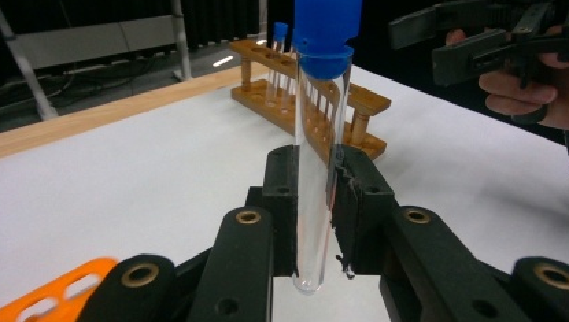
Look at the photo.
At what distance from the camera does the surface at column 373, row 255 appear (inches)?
3.1 inches
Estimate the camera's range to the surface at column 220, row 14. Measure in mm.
2347 millimeters
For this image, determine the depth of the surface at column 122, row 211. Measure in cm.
28.5 centimeters
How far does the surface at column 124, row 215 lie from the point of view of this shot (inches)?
11.1 inches
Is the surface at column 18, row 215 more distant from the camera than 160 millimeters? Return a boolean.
true
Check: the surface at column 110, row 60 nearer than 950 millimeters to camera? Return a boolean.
false
